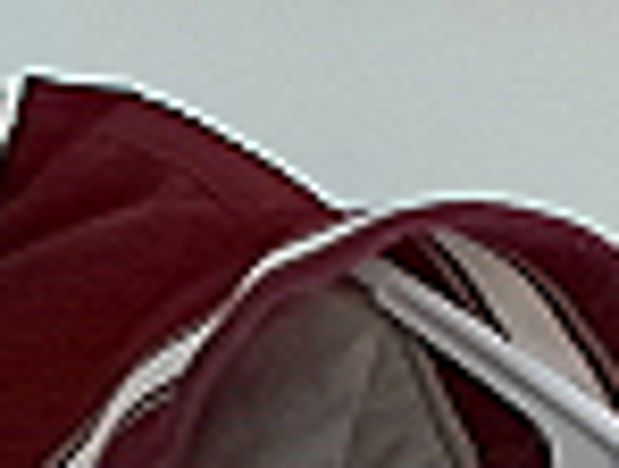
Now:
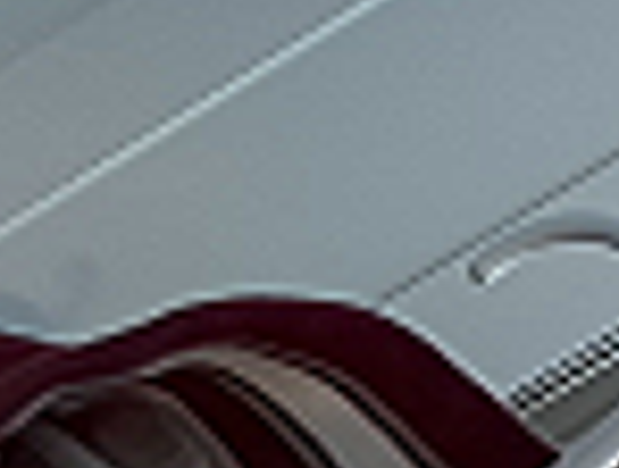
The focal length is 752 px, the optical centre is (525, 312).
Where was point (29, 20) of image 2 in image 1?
out of view
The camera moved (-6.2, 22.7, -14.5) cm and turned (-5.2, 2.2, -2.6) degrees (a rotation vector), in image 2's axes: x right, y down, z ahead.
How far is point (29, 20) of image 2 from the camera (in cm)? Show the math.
Match in image 1: out of view, so can't triangulate
Depth ≈ 54.6 cm
